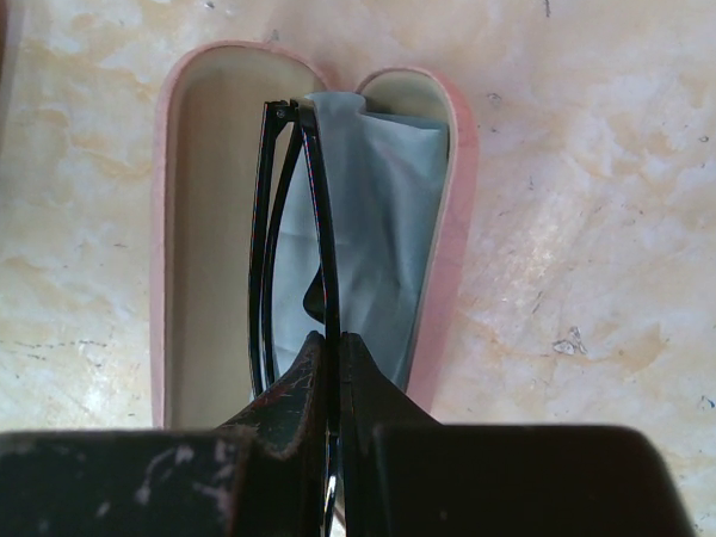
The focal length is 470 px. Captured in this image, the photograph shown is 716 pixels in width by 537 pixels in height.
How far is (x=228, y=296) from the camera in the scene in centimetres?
15.2

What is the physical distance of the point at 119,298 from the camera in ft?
0.67

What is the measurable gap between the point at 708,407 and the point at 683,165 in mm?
94

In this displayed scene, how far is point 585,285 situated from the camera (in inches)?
6.74

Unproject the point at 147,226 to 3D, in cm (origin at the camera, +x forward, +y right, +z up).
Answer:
(19.1, -8.7, 1.7)

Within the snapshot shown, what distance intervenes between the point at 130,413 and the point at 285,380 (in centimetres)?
16.0

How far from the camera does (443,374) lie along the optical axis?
19.0 cm

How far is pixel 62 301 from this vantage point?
0.21 m

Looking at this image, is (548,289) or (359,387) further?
(548,289)

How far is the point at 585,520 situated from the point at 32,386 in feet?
0.88

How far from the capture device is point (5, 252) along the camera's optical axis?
0.21 meters

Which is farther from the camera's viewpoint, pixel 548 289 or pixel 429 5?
pixel 548 289

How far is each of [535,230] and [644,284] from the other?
1.74 inches

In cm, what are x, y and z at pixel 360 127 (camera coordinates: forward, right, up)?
(13.7, 0.1, 4.1)

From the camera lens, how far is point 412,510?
0.100 ft

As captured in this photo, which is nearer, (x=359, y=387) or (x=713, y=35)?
(x=359, y=387)

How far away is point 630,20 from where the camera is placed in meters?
0.14

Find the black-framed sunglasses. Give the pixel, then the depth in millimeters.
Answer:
[325,226], 124 millimeters
